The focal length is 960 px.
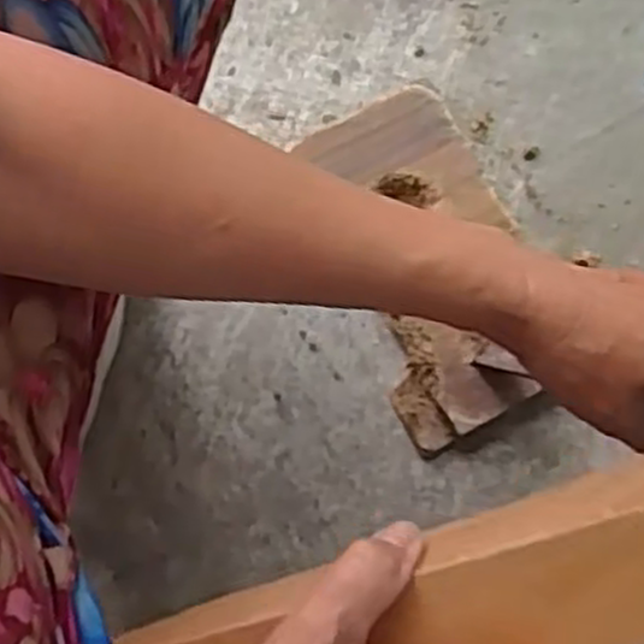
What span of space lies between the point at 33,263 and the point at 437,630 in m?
0.189

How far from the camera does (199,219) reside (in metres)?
0.332

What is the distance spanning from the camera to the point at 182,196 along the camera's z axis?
0.330 m

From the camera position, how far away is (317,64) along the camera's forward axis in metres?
0.654

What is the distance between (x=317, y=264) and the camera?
352 millimetres

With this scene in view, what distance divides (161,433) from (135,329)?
0.230ft

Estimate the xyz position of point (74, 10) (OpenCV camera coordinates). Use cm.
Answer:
(-8.7, -11.0, 33.1)

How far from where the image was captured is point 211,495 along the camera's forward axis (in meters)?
0.620

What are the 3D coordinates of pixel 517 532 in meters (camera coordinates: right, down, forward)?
(0.069, 0.073, 0.343)

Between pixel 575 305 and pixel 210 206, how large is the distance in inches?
5.89

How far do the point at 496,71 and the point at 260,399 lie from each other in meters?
0.275

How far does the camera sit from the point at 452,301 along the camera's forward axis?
1.215 feet

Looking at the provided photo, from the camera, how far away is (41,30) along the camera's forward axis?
33.0 centimetres

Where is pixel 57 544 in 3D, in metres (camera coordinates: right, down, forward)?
(-0.104, 0.087, 0.391)

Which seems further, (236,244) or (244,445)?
(244,445)

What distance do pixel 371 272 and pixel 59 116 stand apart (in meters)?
0.124

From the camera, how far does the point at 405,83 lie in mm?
637

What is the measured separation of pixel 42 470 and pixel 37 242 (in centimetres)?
12.4

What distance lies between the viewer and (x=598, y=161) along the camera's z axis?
632 millimetres
